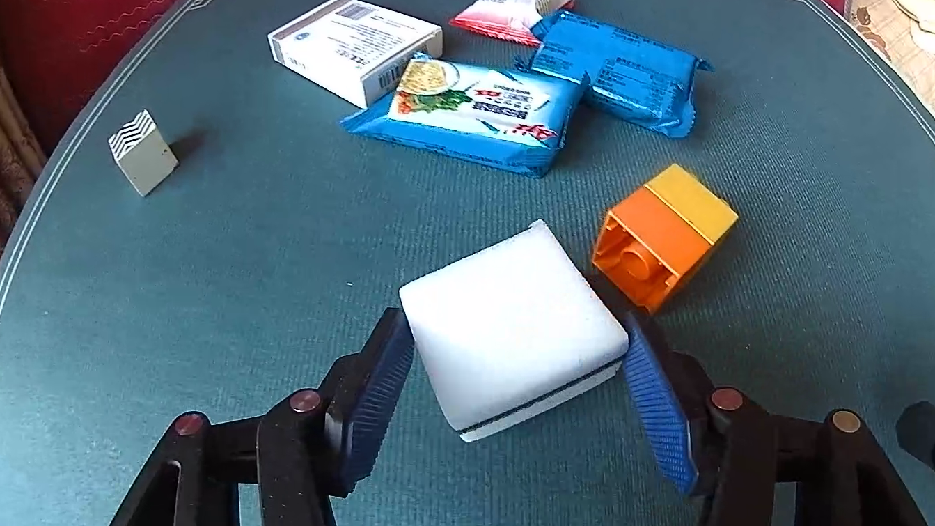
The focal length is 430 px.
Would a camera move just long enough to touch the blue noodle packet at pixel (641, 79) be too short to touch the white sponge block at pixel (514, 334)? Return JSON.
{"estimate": "no"}
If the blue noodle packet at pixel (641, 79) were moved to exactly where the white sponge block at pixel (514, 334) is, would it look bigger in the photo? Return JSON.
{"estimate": "yes"}
